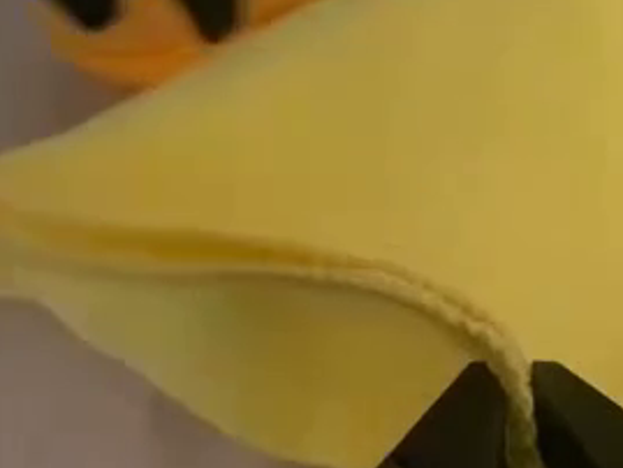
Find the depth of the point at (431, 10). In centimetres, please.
approx. 19.7 centimetres
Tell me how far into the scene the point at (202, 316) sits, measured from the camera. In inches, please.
approx. 7.5 inches
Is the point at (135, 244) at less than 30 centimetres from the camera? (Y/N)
Y
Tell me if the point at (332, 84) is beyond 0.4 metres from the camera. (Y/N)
N
